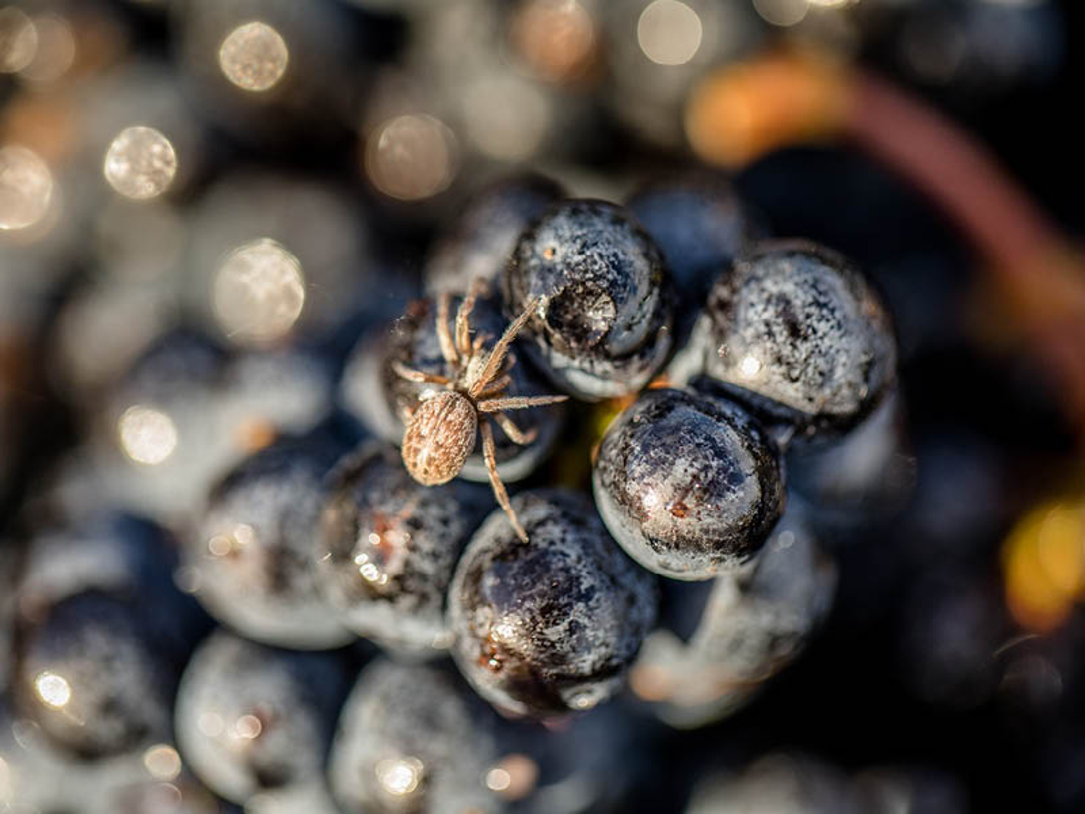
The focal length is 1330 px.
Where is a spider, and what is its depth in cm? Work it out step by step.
Pixel: (465, 402)
Endpoints: (452, 478), (482, 282)
Apparent span = sqrt((482 - 452)^2 + (478 - 282)^2) = 198 px
Actual span: about 1.2 cm
Distance = focal length * actual span / apparent span = 1330 * 1.2 / 198 = 8.1 cm
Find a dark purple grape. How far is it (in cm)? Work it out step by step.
Pixel: (547, 607)
Endpoints: (541, 715), (555, 490)
Apparent span = sqrt((555 - 541)^2 + (715 - 490)^2) = 225 px
Actual span: about 1.4 cm
Distance = focal length * actual span / apparent span = 1330 * 1.4 / 225 = 8.3 cm
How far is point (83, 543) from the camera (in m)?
0.105
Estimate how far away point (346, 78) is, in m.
0.118
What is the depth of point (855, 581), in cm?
10.7
